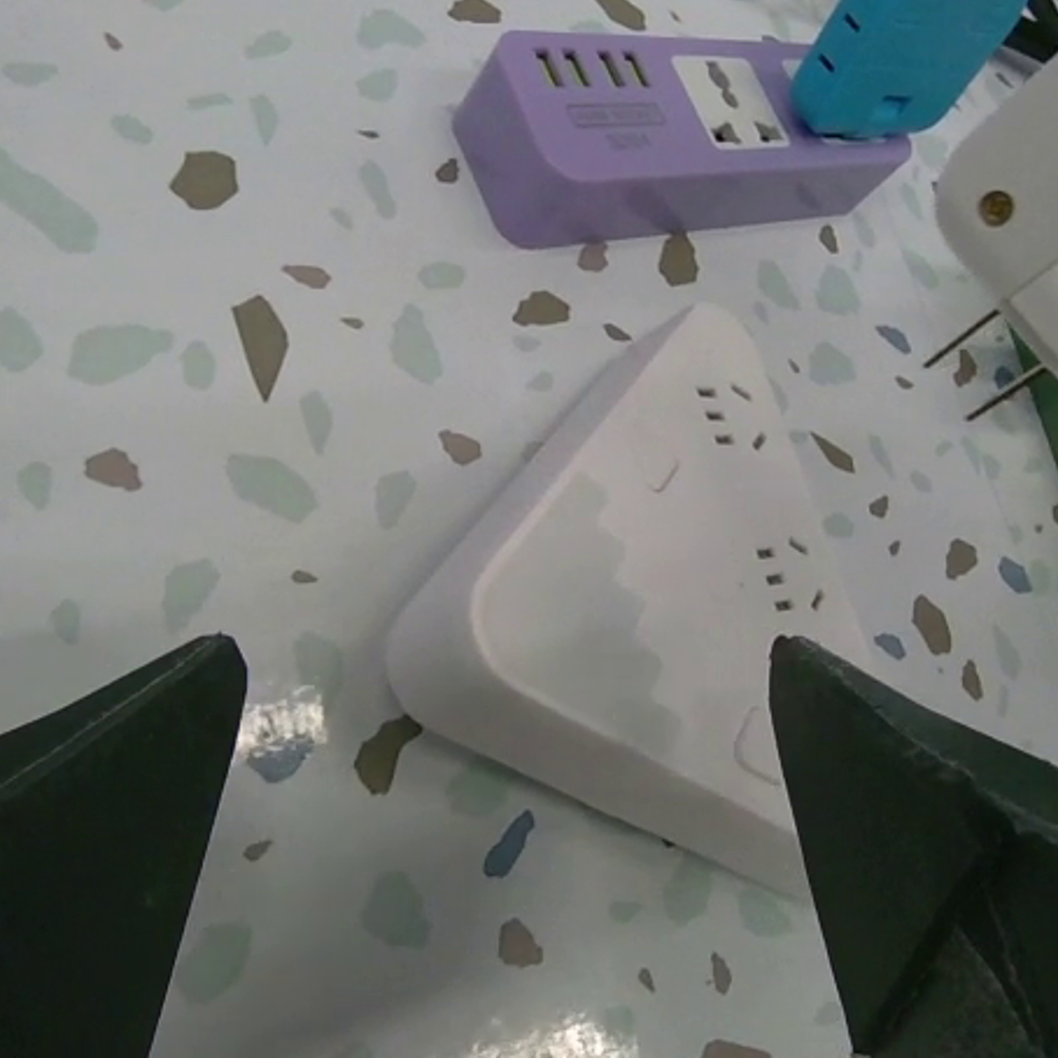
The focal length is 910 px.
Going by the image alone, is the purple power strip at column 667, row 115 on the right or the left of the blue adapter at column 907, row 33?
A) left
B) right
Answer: A) left
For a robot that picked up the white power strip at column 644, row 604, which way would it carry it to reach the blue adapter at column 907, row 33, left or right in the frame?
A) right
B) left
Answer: A) right
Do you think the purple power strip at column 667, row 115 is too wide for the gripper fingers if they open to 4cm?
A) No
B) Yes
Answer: B) Yes
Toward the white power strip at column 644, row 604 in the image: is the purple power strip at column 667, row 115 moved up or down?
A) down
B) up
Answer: A) down
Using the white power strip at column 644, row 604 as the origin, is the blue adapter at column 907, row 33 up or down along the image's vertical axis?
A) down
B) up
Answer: B) up
